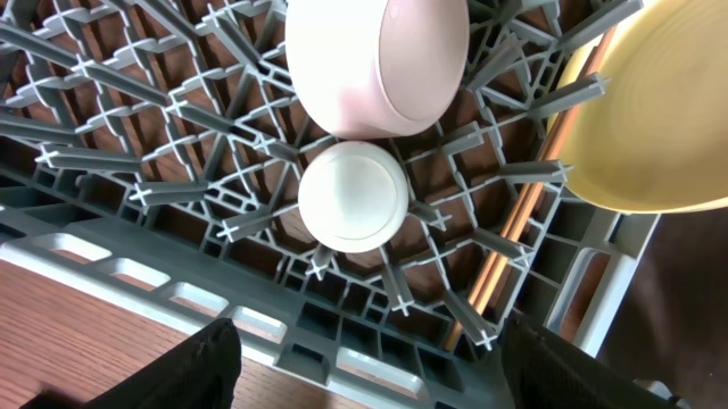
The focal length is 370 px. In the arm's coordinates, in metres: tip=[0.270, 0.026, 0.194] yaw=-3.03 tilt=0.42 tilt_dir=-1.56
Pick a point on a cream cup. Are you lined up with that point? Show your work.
Cream cup: at (354, 195)
Where the gripper would land: (353, 237)
Gap right in the image ~ -0.001 m
Gap up in the image ~ 0.034 m
Image right, in the arm's axes = (cos(yaw), sin(yaw)) = (cos(-3.03), sin(-3.03)) = (-0.994, -0.111)
Image up, in the arm's axes = (-sin(yaw), cos(yaw)) = (0.111, -0.994)
Move = gap right * image right + gap up * image up = -0.001 * (-0.994, -0.111) + 0.034 * (0.111, -0.994) = (0.005, -0.034) m
New position = tip + move = (0.270, 0.026) + (0.005, -0.034) = (0.275, -0.008) m
Distance to move = sqrt(0.005**2 + (-0.034)**2) = 0.034 m
Lined up (within 0.02 m)? 0.034 >= 0.02, so no
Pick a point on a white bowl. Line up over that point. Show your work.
White bowl: at (381, 57)
Where the gripper would land: (353, 237)
Gap right in the image ~ 0.010 m
Gap up in the image ~ 0.102 m
Image right, in the arm's axes = (cos(yaw), sin(yaw)) = (cos(-3.03), sin(-3.03)) = (-0.994, -0.111)
Image up, in the arm's axes = (-sin(yaw), cos(yaw)) = (0.111, -0.994)
Move = gap right * image right + gap up * image up = 0.010 * (-0.994, -0.111) + 0.102 * (0.111, -0.994) = (0.001, -0.102) m
New position = tip + move = (0.270, 0.026) + (0.001, -0.102) = (0.271, -0.076) m
Distance to move = sqrt(0.001**2 + (-0.102)**2) = 0.102 m
Already lined up (within 0.02 m)? 0.102 >= 0.02, so no
